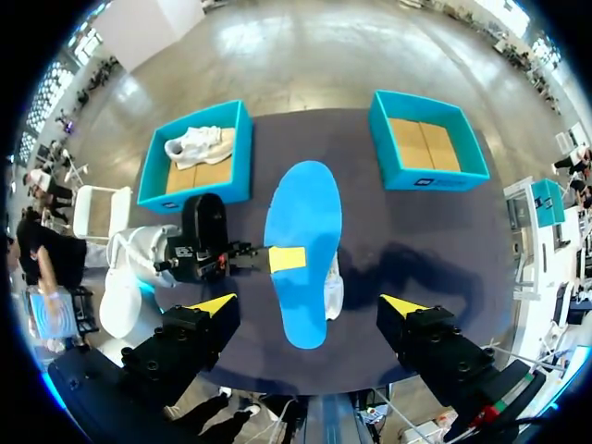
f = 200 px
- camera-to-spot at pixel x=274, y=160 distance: 23 inches
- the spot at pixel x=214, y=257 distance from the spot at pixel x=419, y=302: 23 inches
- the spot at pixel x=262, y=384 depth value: 19 inches
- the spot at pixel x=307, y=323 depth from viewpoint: 10 inches
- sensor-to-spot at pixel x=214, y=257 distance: 8 inches
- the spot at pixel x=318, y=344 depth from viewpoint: 10 inches
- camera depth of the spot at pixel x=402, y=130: 23 inches
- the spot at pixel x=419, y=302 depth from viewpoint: 20 inches
